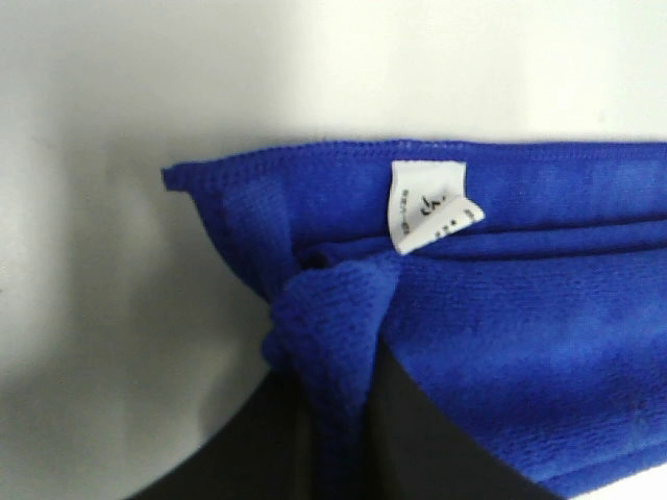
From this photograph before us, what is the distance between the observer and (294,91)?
0.132m

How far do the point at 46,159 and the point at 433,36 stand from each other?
0.106m

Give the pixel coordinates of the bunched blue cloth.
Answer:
(331, 343)

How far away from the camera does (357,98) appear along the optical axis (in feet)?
0.458

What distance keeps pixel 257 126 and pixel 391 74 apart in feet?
0.138

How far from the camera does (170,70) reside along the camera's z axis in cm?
11.9

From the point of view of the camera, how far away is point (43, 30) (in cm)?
10.8

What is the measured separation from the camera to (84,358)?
4.66 inches

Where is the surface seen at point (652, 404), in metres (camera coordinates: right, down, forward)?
(0.109, 0.060, 0.176)

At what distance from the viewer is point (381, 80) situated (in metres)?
0.142

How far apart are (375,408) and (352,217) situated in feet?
0.215

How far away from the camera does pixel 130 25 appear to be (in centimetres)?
11.4

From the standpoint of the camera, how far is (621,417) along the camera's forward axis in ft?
0.555

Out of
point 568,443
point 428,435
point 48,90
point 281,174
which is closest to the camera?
point 428,435

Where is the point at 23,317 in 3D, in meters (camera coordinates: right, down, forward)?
(-0.066, 0.019, 0.112)

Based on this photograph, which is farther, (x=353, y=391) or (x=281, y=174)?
(x=281, y=174)

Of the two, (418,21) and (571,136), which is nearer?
(418,21)

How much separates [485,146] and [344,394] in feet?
0.318
